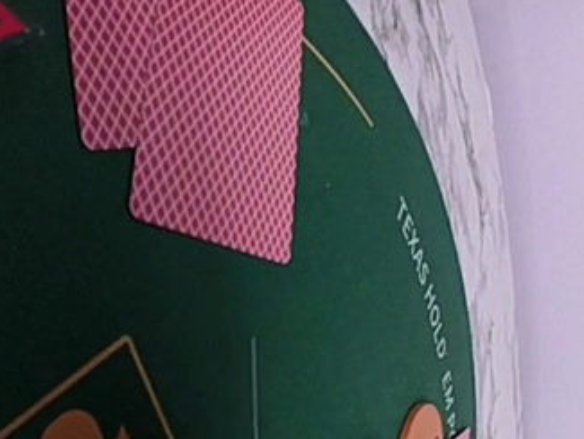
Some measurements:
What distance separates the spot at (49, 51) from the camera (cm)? 11.5 centimetres.
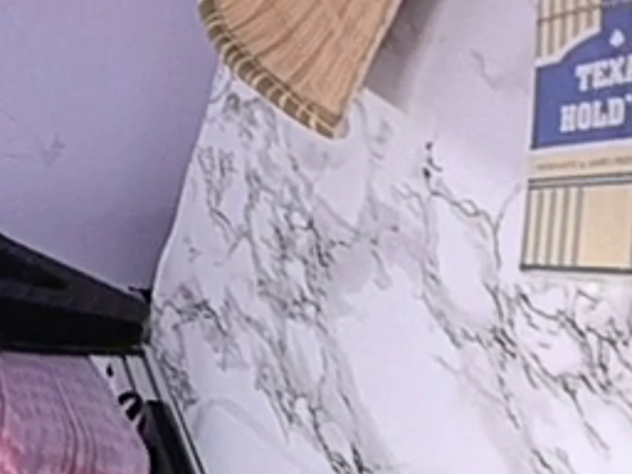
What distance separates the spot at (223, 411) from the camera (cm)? 44.9 centimetres.
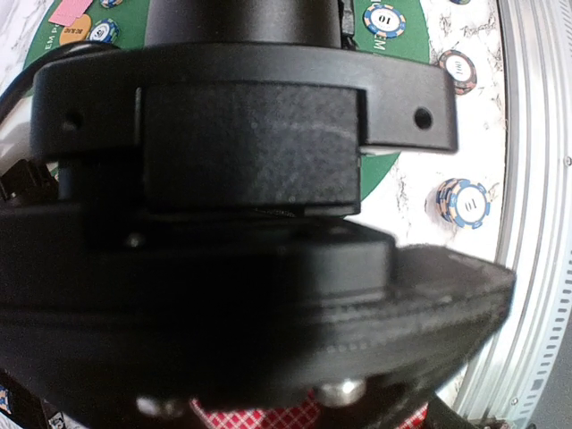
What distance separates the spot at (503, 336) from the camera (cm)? 23.8 centimetres.
